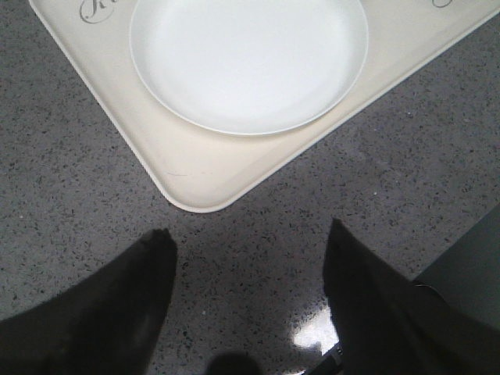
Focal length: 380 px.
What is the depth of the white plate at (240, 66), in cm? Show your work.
Real span: about 17.2 cm
Edges: (136, 67), (362, 67)
Span in the image = 362 - 136 = 226 px
Distance from the camera = focal length * real span / span in the image = 380 * 17.2 / 226 = 28.9 cm
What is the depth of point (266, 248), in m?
0.258
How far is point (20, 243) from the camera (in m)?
0.260
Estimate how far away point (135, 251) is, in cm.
9.8
